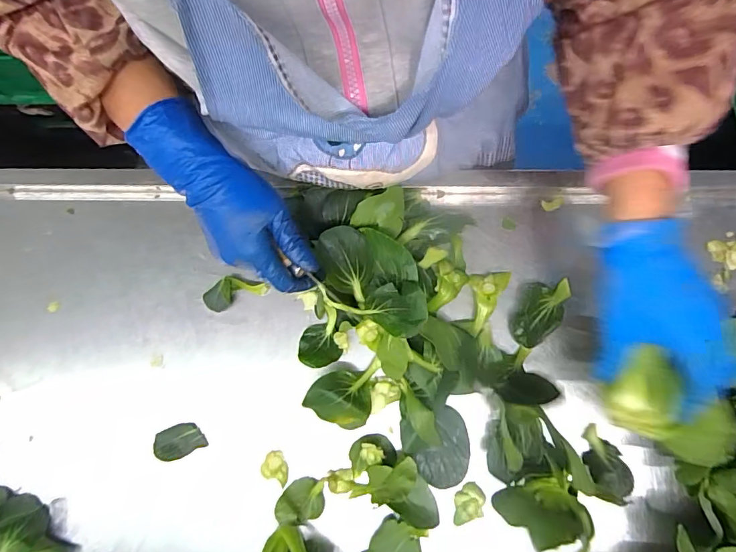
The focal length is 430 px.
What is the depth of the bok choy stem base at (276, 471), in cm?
40.2
